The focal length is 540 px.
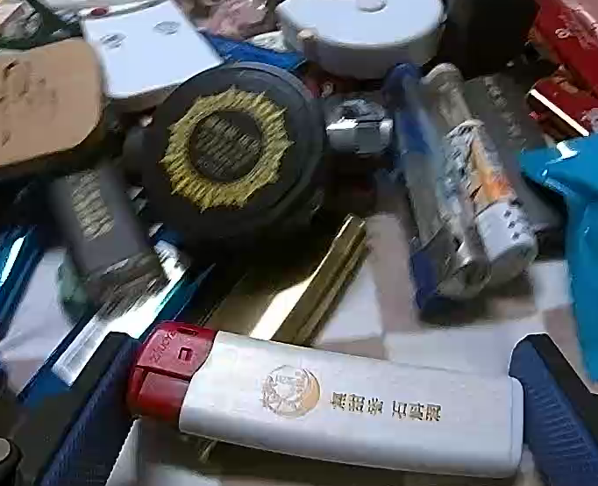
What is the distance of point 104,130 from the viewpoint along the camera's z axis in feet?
0.483

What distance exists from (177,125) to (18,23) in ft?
0.361

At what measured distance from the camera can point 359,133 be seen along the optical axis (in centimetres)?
14.4

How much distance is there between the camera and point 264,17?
19.6 centimetres

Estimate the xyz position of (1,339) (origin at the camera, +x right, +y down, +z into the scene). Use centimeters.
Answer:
(-8.5, 2.9, 13.7)

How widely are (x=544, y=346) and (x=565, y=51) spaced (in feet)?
0.398

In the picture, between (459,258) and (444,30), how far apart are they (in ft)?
0.303

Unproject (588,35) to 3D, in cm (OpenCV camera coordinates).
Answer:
(11.1, -7.8, 17.6)

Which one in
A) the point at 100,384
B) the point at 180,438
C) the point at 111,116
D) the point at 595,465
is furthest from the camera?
the point at 111,116

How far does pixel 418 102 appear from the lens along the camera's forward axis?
15.7 centimetres

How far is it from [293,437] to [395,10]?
14.1 cm

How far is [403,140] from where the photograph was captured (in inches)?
5.86

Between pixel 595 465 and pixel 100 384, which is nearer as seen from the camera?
pixel 595 465

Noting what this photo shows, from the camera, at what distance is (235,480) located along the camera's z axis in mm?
109

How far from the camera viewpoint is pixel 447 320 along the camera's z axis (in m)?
0.126

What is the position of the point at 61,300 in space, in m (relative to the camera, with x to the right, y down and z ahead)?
(-0.063, 0.016, 0.135)

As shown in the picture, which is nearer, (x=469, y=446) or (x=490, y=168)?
(x=469, y=446)

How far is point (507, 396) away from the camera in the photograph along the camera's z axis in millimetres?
102

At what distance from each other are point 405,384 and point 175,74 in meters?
0.116

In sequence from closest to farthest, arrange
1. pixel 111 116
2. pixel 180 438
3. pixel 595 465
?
pixel 595 465 < pixel 180 438 < pixel 111 116

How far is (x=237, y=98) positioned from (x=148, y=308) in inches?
2.20

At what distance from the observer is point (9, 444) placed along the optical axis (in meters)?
0.074

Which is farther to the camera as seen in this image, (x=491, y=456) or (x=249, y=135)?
(x=249, y=135)
